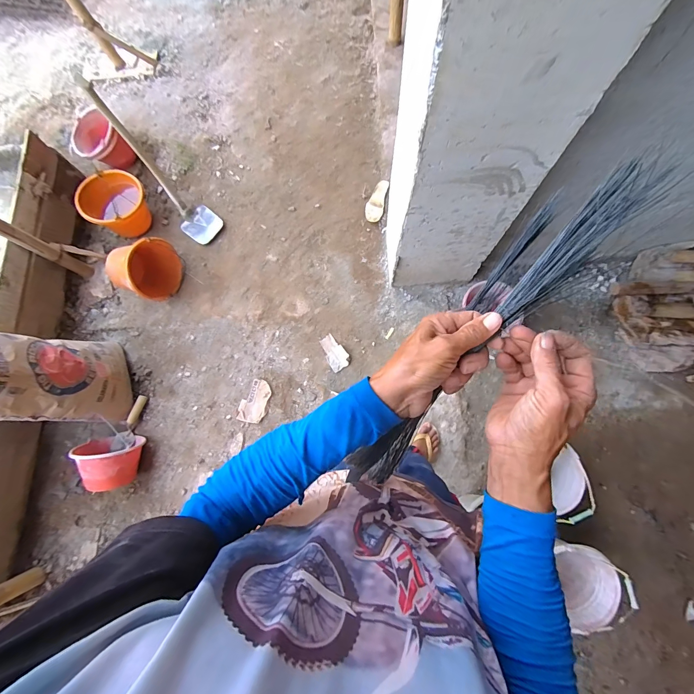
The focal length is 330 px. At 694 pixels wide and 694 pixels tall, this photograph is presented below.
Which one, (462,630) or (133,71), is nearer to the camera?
(462,630)

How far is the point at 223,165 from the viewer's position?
1687 millimetres

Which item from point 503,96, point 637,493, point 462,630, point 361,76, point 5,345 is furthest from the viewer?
point 361,76

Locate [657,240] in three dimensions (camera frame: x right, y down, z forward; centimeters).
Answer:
(128.7, -44.4, 137.9)

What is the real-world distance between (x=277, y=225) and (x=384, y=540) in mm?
1549

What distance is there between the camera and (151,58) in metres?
1.89

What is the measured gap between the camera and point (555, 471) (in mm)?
1204

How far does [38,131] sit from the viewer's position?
1.83m

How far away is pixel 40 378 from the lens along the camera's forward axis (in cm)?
111.3

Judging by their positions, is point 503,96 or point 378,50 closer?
point 503,96

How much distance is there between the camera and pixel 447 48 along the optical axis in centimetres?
56.0

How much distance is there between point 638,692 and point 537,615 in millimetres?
1569

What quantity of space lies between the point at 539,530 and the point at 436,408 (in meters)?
1.10

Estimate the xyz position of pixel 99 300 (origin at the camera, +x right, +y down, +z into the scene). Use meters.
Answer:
(-1.158, -0.219, 1.552)

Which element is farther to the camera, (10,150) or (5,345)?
(10,150)

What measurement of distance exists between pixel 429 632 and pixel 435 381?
200 mm

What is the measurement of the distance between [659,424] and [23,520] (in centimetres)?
264.2

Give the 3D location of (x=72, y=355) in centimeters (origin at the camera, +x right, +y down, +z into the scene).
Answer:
(-102.6, 3.3, 124.3)

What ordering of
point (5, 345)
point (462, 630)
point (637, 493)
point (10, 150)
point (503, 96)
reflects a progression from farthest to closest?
point (10, 150)
point (637, 493)
point (5, 345)
point (503, 96)
point (462, 630)

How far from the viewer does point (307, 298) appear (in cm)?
152.6

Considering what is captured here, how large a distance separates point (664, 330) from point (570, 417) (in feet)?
5.11

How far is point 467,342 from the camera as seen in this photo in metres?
0.31

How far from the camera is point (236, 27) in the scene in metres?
1.98
